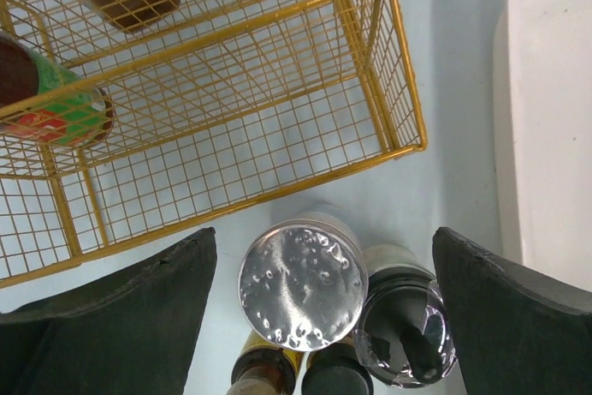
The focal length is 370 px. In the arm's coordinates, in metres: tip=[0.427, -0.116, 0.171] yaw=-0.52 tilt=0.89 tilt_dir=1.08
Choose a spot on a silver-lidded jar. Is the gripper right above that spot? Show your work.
Silver-lidded jar: at (303, 272)
Spot straight below the gripper: (324, 234)
Gap right in the picture: about -0.009 m
Gap up in the picture: about -0.016 m
Picture right, in the arm's axes = (cos(yaw), sin(yaw)) = (cos(-0.52), sin(-0.52)) = (0.868, -0.497)
Picture up, in the arm's axes = (-sin(yaw), cos(yaw)) = (0.497, 0.868)
Move = gap right * picture right + gap up * picture up = -0.009 * (0.868, -0.497) + (-0.016) * (0.497, 0.868) = (-0.016, -0.009) m
Goal = tip + move = (0.427, -0.116) + (-0.016, -0.009) = (0.411, -0.125) m
Length of the move = sqrt((-0.016)^2 + (-0.009)^2) = 0.018 m
Lined up (within 0.02 m)? 0.018 < 0.02, so yes
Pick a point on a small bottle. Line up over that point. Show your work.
Small bottle: at (265, 369)
Spot straight below the gripper: (324, 234)
Gap right in the picture: about -0.033 m
Gap up in the picture: about -0.074 m
Picture right, in the arm's axes = (cos(yaw), sin(yaw)) = (cos(-0.52), sin(-0.52)) = (0.868, -0.497)
Picture up, in the arm's axes = (-sin(yaw), cos(yaw)) = (0.497, 0.868)
Move = gap right * picture right + gap up * picture up = -0.033 * (0.868, -0.497) + (-0.074) * (0.497, 0.868) = (-0.065, -0.048) m
Goal = tip + move = (0.427, -0.116) + (-0.065, -0.048) = (0.362, -0.164) m
Length of the move = sqrt((-0.065)^2 + (-0.048)^2) = 0.081 m
Already lined up (within 0.02 m)? 0.081 >= 0.02, so no
